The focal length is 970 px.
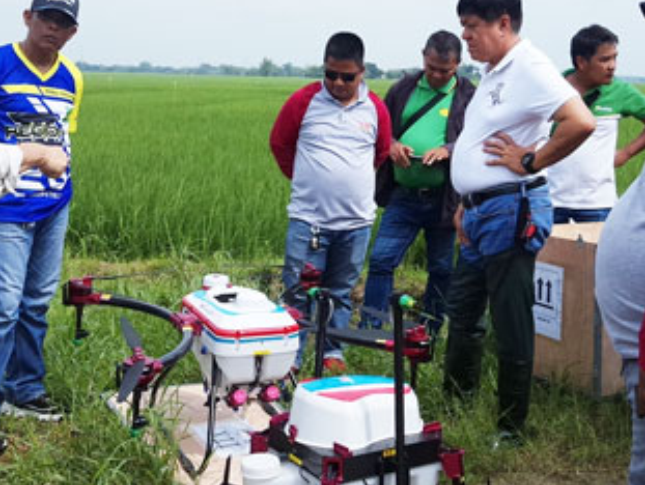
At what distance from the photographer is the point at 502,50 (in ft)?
12.6

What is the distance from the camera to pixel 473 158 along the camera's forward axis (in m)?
3.88

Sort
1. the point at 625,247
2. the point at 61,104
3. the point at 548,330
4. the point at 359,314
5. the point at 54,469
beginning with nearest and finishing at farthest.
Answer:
the point at 625,247 → the point at 54,469 → the point at 61,104 → the point at 548,330 → the point at 359,314

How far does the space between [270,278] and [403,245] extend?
0.98 meters

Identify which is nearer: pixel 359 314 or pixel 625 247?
pixel 625 247

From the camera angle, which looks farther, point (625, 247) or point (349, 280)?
point (349, 280)

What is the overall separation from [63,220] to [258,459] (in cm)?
204

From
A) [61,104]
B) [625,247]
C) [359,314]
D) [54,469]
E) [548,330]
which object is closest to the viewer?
[625,247]

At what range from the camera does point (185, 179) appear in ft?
31.4

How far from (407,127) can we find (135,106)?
21994mm

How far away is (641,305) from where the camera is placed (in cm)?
227

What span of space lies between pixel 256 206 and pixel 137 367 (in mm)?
5159

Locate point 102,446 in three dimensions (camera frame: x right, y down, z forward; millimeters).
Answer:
(-796, 739, 3619)

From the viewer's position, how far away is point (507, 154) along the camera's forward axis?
3759mm

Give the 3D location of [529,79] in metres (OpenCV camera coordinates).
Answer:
(0.81, -0.63, 3.73)

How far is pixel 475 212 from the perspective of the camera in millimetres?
3896

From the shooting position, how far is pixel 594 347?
186 inches

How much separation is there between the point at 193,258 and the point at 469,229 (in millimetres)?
3853

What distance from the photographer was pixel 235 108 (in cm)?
2662

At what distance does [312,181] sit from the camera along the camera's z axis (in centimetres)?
493

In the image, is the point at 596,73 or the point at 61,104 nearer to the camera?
the point at 61,104

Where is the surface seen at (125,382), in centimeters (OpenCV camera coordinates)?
(-67, 48, 340)

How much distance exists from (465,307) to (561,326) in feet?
3.23
